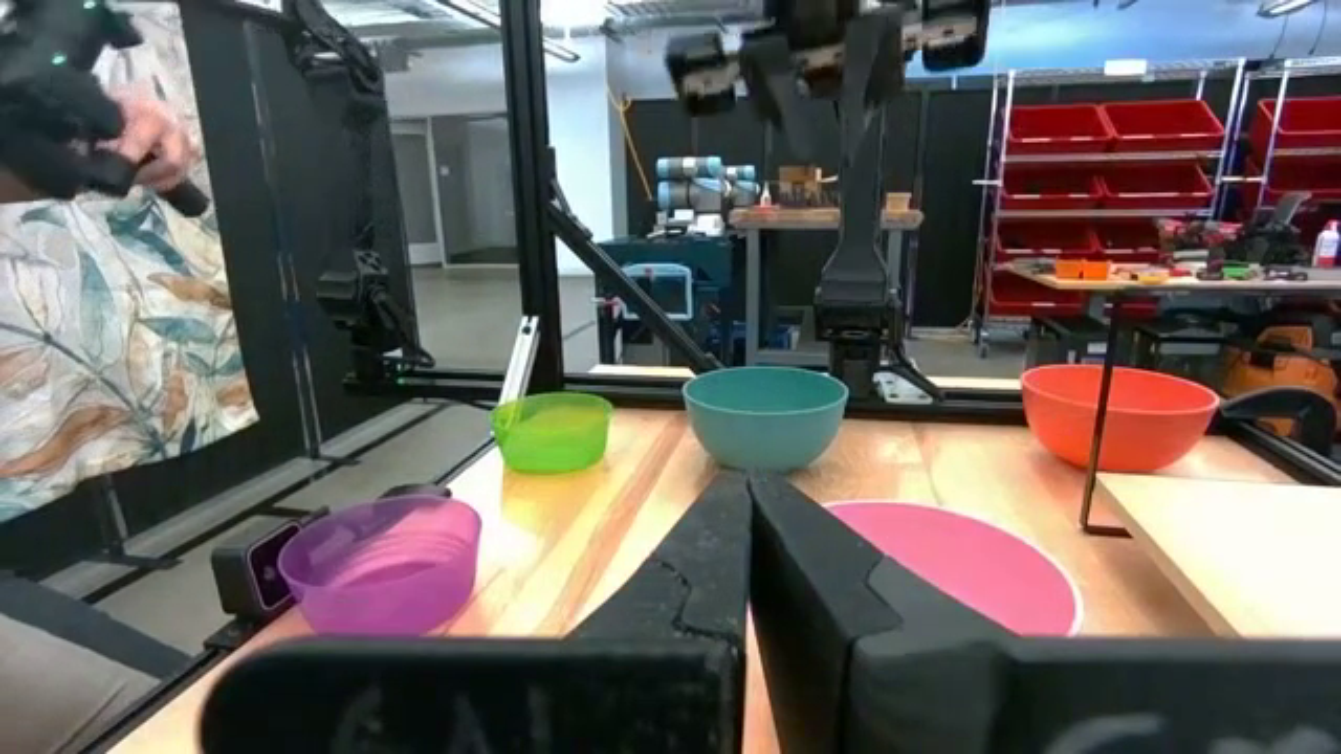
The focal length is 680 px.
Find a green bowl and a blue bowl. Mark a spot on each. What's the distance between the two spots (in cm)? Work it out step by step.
Green bowl: at (552, 428), depth: about 65.1 cm
Blue bowl: at (761, 422), depth: about 56.1 cm
Gap in the image plane: about 19.0 cm
Depth gap = 65.1 - 56.1 = 9.0 cm
Distance = sqrt(gap in the image plane^2 + depth gap^2) = sqrt(19.0^2 + 9.0^2) = 21.0 cm
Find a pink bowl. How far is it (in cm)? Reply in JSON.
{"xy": [380, 562], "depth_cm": 45.3}
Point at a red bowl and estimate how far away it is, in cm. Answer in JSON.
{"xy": [1157, 428], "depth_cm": 53.1}
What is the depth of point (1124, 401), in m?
0.62
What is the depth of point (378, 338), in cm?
84.6
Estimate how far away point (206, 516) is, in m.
2.31
